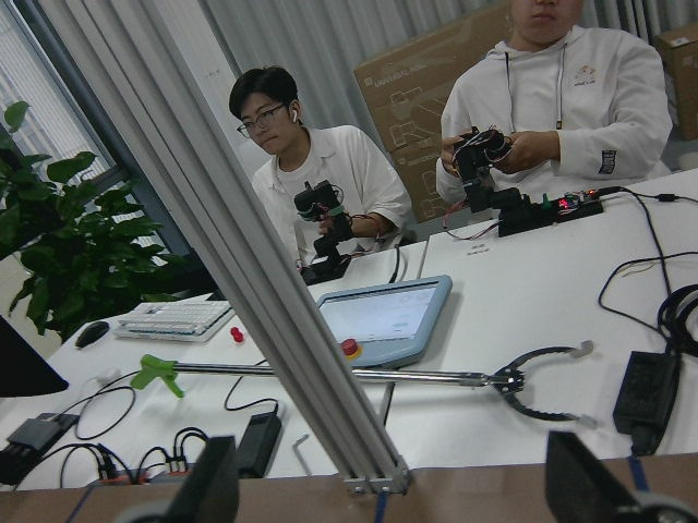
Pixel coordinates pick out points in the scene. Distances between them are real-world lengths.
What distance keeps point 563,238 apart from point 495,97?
54.8cm

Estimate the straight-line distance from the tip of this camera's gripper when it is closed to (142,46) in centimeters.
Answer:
30.4

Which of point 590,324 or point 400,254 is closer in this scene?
point 590,324

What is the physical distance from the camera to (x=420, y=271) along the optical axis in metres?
1.047

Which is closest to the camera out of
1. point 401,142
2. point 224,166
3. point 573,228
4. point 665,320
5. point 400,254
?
point 224,166

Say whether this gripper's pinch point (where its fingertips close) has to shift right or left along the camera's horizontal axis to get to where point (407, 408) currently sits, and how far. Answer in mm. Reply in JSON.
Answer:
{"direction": "right", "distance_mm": 69}

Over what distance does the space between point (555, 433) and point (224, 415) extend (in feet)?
2.758

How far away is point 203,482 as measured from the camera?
11.8cm

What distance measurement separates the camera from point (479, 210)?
104.3 centimetres

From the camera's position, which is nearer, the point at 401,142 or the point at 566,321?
the point at 566,321

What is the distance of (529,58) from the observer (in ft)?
4.245

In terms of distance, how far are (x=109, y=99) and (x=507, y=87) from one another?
1.164 meters

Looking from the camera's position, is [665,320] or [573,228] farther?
[573,228]

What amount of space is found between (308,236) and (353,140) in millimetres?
320

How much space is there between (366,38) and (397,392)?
9.139ft

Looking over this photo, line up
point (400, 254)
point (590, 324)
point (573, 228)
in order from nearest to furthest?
point (590, 324)
point (573, 228)
point (400, 254)

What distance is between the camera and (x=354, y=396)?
468 mm

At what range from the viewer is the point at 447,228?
1220 millimetres

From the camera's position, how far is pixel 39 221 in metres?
2.685

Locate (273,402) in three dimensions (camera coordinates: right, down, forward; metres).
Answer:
(-0.133, 0.241, 0.866)

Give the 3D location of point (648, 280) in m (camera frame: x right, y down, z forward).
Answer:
(0.440, 0.028, 0.749)

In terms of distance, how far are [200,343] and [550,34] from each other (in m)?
1.112

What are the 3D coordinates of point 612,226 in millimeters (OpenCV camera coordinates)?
(467, -63, 906)

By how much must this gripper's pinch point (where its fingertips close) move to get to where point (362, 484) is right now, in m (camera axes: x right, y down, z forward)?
(0.000, 0.172, 0.363)

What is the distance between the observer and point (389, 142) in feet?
9.429

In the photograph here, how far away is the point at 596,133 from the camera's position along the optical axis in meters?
1.156

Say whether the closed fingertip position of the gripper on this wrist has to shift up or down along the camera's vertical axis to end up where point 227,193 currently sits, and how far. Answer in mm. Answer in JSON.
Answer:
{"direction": "up", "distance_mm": 108}
